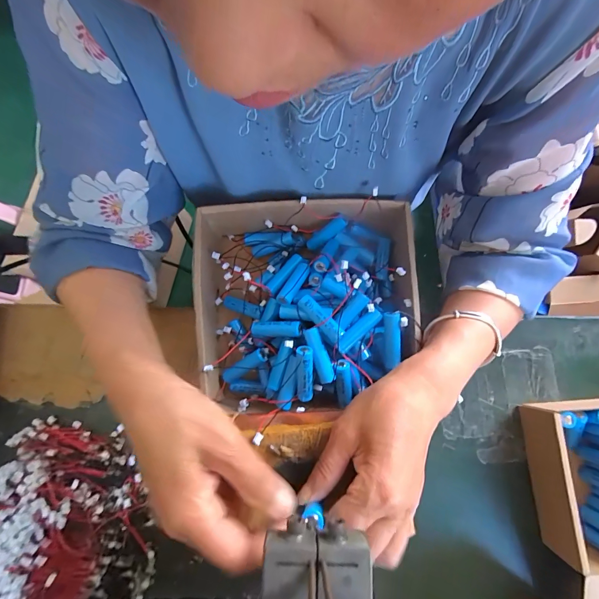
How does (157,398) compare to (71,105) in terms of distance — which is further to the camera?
(71,105)

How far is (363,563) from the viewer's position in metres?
0.161

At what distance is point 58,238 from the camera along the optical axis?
0.872 feet

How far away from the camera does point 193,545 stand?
0.560 feet

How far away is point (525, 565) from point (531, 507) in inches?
2.10

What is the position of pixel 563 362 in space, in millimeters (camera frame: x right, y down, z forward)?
(286, 69, 359)

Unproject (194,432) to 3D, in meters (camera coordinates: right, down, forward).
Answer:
(-0.057, 0.073, 0.181)

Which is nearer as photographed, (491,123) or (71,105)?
(71,105)

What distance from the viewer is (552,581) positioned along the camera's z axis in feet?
1.040

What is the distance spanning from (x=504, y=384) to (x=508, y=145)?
9.47 inches

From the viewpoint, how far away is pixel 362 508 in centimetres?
19.3

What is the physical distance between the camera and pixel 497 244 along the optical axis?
29.2cm

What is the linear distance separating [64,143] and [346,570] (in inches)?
12.56

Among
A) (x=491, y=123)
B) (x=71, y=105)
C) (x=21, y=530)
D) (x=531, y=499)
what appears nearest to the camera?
(x=71, y=105)

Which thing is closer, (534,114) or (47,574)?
(534,114)

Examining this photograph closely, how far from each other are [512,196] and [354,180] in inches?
5.12

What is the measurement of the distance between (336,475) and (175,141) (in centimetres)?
27.7

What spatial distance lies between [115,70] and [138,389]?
19.5 centimetres

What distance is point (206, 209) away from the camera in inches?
12.61

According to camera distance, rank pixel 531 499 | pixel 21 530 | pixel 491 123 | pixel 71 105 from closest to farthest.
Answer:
pixel 71 105 < pixel 491 123 < pixel 21 530 < pixel 531 499

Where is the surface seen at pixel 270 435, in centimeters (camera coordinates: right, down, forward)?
(-2.2, 10.3, 25.2)

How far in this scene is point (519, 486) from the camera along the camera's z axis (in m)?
0.333

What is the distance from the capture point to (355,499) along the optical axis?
0.195m
